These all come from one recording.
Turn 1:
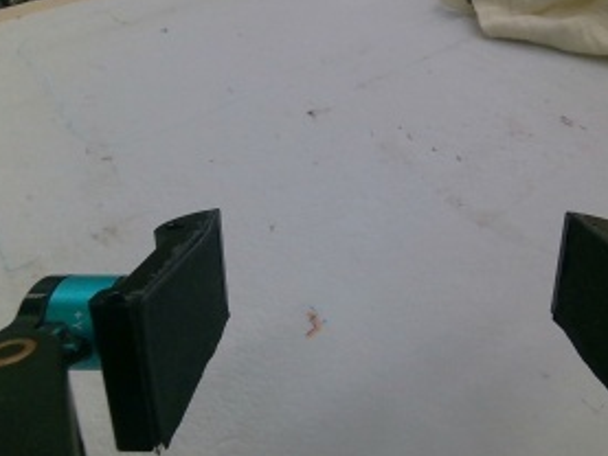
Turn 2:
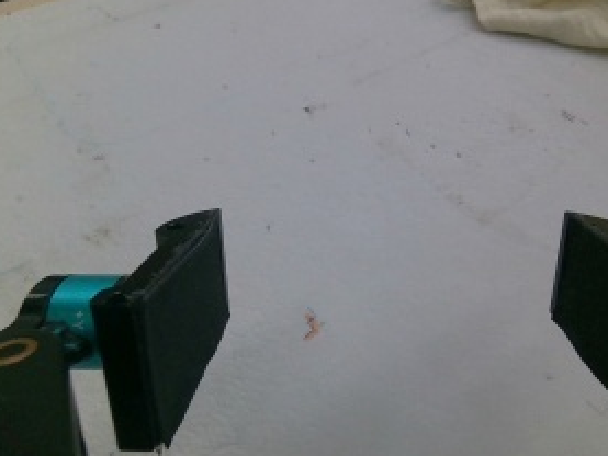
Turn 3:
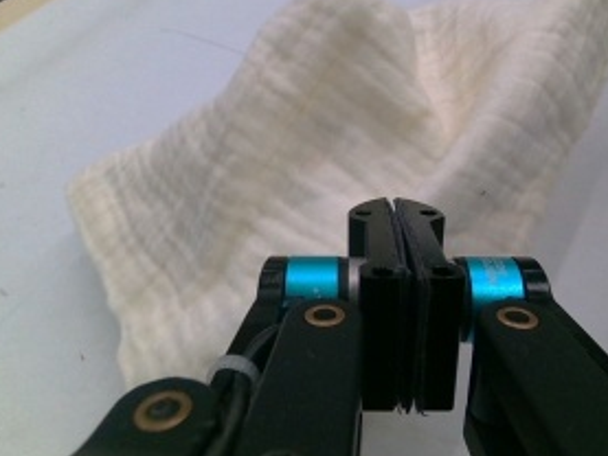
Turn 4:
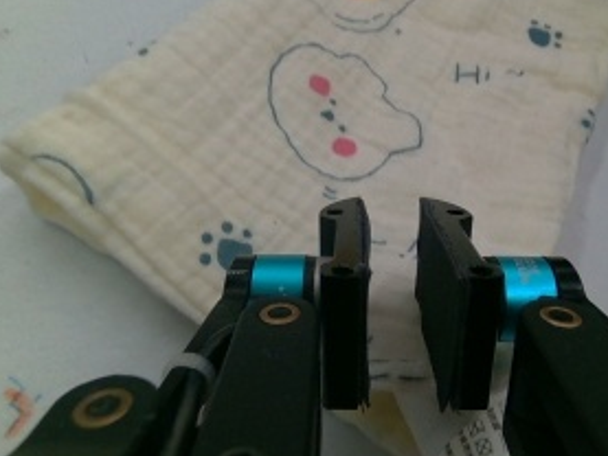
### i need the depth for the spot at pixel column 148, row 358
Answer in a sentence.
The camera sees the spot at pixel column 148, row 358 at a depth of 122 mm.

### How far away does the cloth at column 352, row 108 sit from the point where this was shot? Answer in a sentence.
The depth of the cloth at column 352, row 108 is 164 mm.

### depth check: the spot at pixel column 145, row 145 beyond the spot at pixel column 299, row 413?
Yes.

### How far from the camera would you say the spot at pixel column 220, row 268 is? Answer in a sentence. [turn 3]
The spot at pixel column 220, row 268 has a depth from the camera of 197 mm.

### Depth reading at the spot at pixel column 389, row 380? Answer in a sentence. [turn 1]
Along the camera's viewing axis, the spot at pixel column 389, row 380 is 171 mm out.

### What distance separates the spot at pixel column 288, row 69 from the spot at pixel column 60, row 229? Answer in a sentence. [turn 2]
The vector from the spot at pixel column 288, row 69 to the spot at pixel column 60, row 229 has a length of 162 mm.

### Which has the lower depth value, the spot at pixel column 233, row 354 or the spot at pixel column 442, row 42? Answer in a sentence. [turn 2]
Comparing how far the spot at pixel column 233, row 354 and the spot at pixel column 442, row 42 are from the camera, the nearer is the spot at pixel column 233, row 354.

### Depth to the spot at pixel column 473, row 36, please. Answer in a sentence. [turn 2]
The camera is separated from the spot at pixel column 473, row 36 by 316 mm.

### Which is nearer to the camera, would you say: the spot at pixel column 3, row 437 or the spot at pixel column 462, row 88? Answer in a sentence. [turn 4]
In the comparison between the spot at pixel column 3, row 437 and the spot at pixel column 462, row 88, the closer to the camera is the spot at pixel column 3, row 437.

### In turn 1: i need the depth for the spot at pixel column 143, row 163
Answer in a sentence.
Seen from the camera, the spot at pixel column 143, row 163 lies at a depth of 259 mm.

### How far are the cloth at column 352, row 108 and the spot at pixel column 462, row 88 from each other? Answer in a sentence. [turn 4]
The 3D distance between the cloth at column 352, row 108 and the spot at pixel column 462, row 88 comes to 44 mm.

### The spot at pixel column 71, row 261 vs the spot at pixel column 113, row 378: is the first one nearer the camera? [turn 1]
No.

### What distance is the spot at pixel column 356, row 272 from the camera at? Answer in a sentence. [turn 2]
The spot at pixel column 356, row 272 is at a depth of 198 mm.

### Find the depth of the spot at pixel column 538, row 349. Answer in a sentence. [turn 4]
The spot at pixel column 538, row 349 lies at roughly 62 mm from the camera.

